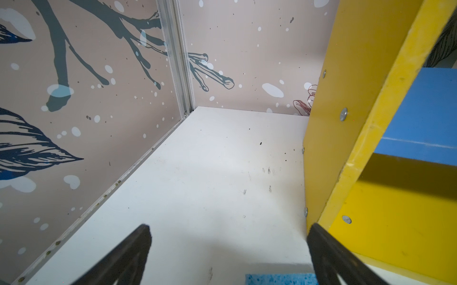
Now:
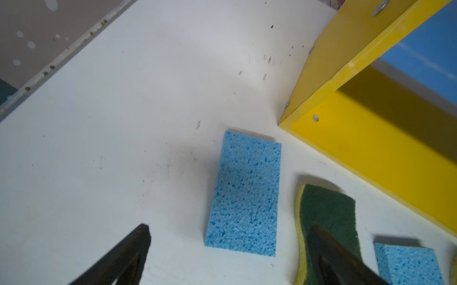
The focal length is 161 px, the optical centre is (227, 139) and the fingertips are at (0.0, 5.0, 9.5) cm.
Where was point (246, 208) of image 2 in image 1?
out of view
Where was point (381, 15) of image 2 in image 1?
[348, 120]
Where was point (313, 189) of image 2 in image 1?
out of view
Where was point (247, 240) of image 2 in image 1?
out of view
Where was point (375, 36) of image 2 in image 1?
[356, 138]
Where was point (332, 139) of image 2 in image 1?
[386, 243]
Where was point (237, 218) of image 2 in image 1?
out of view
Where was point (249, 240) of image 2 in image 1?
out of view
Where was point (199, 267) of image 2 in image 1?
out of view
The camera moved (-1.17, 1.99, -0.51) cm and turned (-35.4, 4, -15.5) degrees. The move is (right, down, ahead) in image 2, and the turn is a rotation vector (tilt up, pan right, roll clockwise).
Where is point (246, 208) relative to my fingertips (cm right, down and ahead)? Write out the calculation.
In image 1: out of view, so can't triangulate
Depth by eye ≈ 18.2 cm
Right of the camera ≈ 2.2 cm
Down from the camera ≈ 7.4 cm
Offset = (right, down, depth) − fingertips = (2.2, 7.4, 18.2) − (0.0, 5.0, 9.5) = (2.2, 2.4, 8.7) cm
Between the fingers? no
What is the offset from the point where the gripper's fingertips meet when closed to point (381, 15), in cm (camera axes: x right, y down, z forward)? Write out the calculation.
In image 1: (348, 120)
Lens distortion: small, but non-square pixels can throw off triangulation
Depth by eye ≈ 11.5 cm
Right of the camera ≈ 11.1 cm
Down from the camera ≈ -8.3 cm
Offset = (right, down, depth) − fingertips = (11.1, -8.3, 11.5) − (0.0, 5.0, 9.5) = (11.1, -13.3, 2.0) cm
Between the fingers? no
